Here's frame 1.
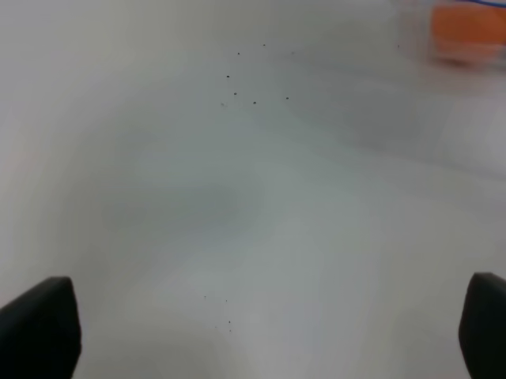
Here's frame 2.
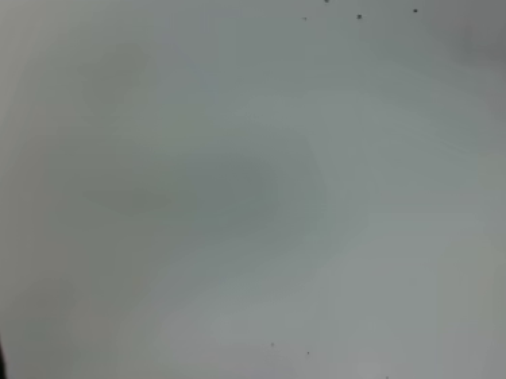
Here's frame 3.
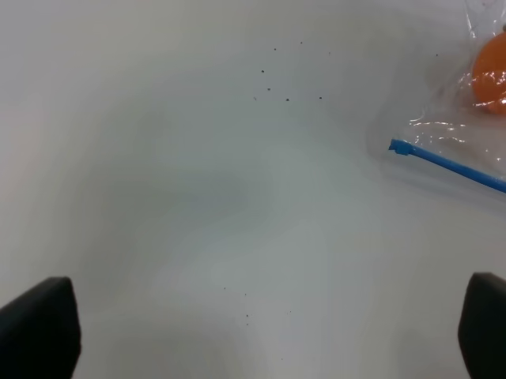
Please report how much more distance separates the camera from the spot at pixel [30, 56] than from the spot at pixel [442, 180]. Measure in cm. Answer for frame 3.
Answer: 9 centimeters
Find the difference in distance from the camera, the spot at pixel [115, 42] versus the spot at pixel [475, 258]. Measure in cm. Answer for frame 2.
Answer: 9 centimeters
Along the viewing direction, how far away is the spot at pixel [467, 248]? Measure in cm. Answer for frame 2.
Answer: 39 centimeters
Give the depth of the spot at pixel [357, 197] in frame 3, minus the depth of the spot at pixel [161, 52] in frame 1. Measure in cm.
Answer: -10 centimeters
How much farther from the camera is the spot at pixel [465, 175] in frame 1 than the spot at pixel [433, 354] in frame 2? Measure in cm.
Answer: 6 centimeters
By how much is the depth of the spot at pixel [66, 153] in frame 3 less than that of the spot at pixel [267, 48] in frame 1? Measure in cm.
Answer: 7 centimeters
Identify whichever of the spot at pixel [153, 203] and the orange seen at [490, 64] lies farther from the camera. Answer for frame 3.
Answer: The orange seen at [490, 64]
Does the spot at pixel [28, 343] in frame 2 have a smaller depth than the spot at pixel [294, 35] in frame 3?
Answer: Yes
